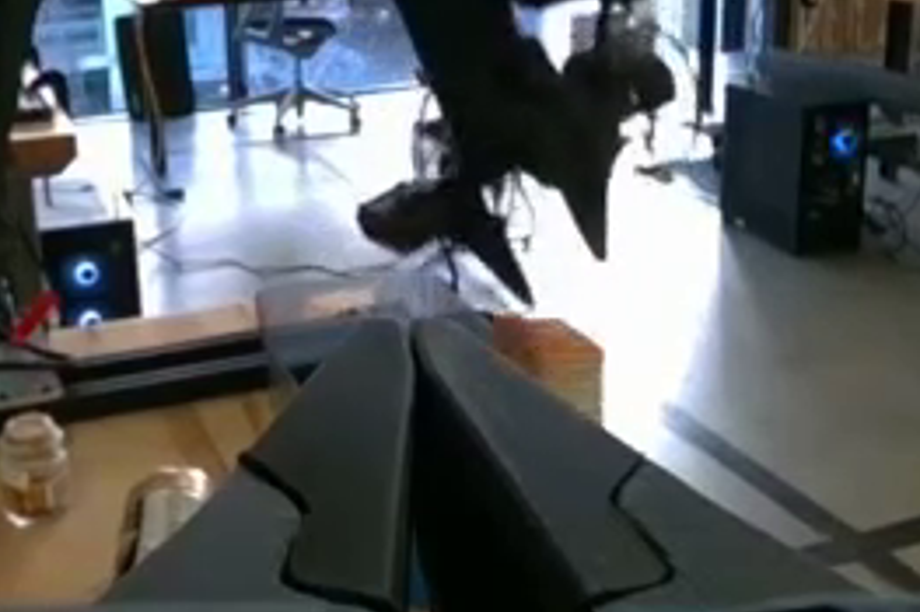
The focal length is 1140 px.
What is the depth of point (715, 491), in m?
2.238
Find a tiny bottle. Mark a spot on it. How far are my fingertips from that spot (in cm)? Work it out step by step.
Where the fingertips would meet: at (431, 383), depth ≈ 10.9 cm
Tiny bottle: at (33, 449), depth ≈ 70.0 cm
Ahead = object depth - fingertip depth = 70.0 - 10.9 = 59.1 cm
Right of the fingertips ≈ -18.7 cm
Down from the fingertips ≈ 14.1 cm
Total distance = √(ahead² + right² + down²) = √(59.1² + (-18.7)² + 14.1²) = 63.6 cm
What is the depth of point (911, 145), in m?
3.461
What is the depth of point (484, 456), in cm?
8.0
